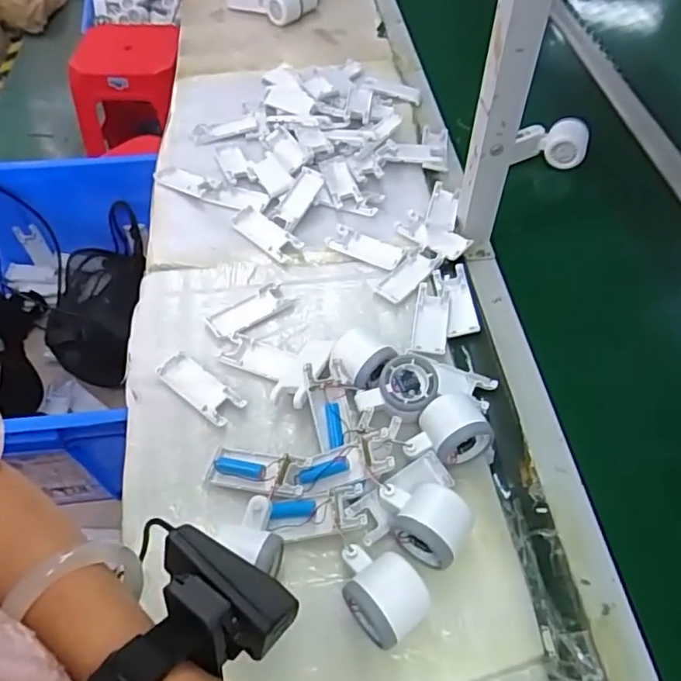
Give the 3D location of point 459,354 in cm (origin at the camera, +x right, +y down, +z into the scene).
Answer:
(14.0, 1.6, 68.6)

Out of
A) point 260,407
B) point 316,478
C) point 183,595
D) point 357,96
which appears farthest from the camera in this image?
point 357,96

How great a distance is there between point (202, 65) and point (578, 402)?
34.69 inches

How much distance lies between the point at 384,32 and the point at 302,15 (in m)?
0.17

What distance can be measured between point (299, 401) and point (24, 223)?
722 mm

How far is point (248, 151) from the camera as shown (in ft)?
2.95

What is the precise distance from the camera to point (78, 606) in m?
0.28

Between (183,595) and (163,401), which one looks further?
(163,401)

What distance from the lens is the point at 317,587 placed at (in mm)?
510

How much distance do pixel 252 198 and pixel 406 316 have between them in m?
0.30

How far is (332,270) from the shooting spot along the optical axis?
2.470 ft

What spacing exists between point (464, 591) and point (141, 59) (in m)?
1.64

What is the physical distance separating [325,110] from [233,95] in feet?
0.58

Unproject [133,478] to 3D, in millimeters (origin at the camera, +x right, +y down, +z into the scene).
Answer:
(-206, 137, 581)

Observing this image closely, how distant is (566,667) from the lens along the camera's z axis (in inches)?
19.03

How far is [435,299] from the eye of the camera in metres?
0.71

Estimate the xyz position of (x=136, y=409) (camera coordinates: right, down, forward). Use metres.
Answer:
(-0.217, 0.073, 0.625)

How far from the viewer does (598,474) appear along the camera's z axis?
0.88 meters

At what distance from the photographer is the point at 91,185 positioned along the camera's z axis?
99.5 cm

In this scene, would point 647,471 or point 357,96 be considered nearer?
point 647,471

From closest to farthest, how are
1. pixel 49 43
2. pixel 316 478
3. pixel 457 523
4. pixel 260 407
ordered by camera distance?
pixel 457 523 < pixel 316 478 < pixel 260 407 < pixel 49 43

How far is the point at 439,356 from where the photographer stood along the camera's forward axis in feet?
2.16

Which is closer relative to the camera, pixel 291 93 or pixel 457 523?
pixel 457 523
